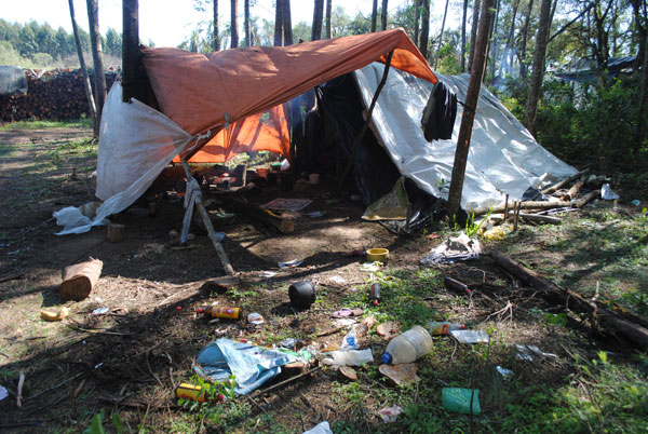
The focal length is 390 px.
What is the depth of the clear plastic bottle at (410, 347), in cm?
249.2
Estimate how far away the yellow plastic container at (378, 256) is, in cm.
413.7
